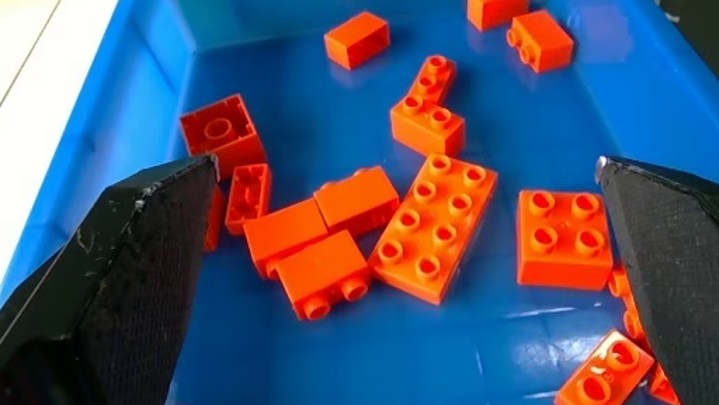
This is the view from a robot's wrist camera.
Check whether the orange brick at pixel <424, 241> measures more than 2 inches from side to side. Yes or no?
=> No.
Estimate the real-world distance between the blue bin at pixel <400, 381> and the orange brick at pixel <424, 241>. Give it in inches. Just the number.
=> 1.9
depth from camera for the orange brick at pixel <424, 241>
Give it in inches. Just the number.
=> 8.1
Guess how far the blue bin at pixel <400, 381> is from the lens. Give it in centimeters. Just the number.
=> 18.2
